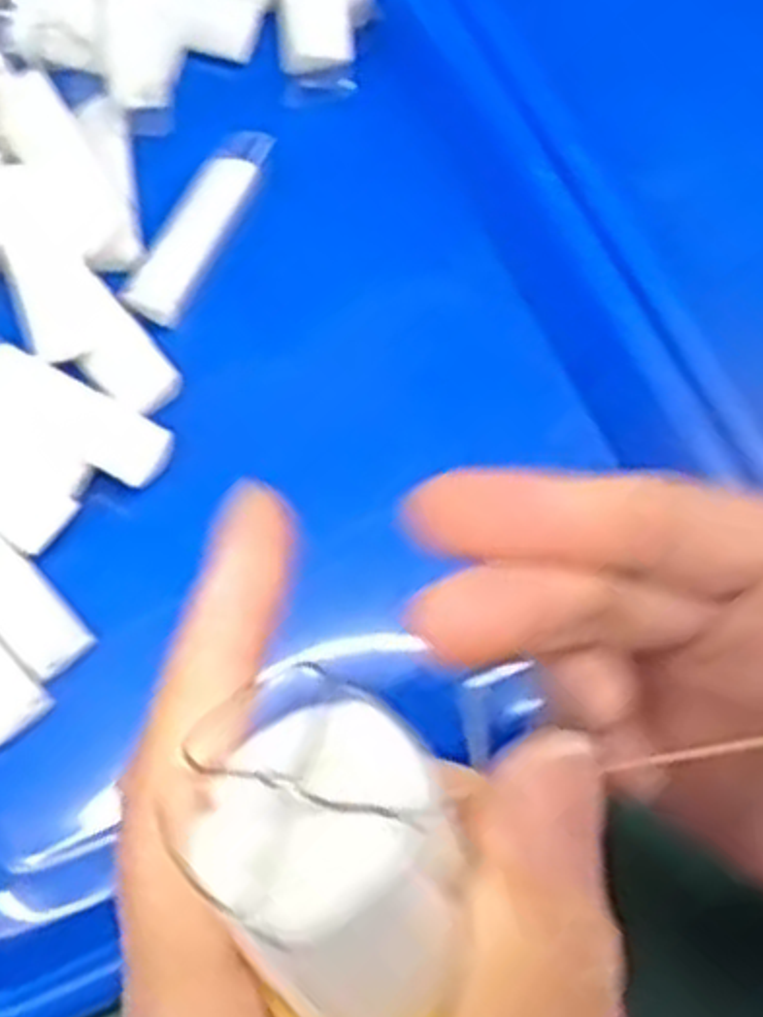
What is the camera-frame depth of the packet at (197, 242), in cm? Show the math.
Edges: (257, 133), (143, 318)
True size parallel to the image plane: about 6.5 cm
Size in the image = sqrt((257 - 143)^2 + (318 - 133)^2) = 217 px
Focal length: about 1290 px
Distance = focal length * true size / size in the image = 1290 * 6.5 / 217 = 38.6 cm
